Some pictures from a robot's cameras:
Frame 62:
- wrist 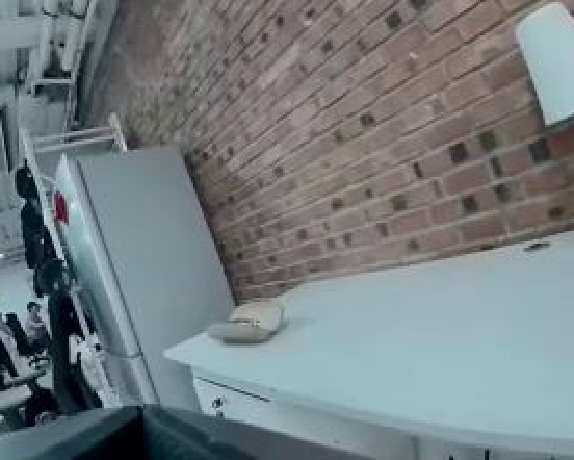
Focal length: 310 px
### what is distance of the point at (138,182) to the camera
117.3cm.

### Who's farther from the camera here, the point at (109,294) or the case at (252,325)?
The point at (109,294).

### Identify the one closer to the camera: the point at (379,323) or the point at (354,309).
The point at (379,323).

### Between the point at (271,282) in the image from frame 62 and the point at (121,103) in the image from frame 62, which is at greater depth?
The point at (121,103) in the image from frame 62.

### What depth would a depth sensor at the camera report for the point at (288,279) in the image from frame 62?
123.6cm.

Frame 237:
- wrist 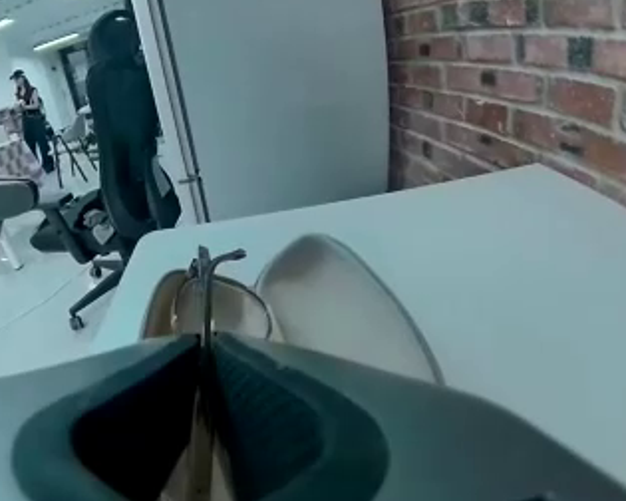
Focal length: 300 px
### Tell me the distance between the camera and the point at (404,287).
26.5cm.

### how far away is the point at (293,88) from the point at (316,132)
11.6cm.

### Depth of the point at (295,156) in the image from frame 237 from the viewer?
68.3cm.

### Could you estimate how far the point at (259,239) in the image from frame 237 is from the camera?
32.6cm.

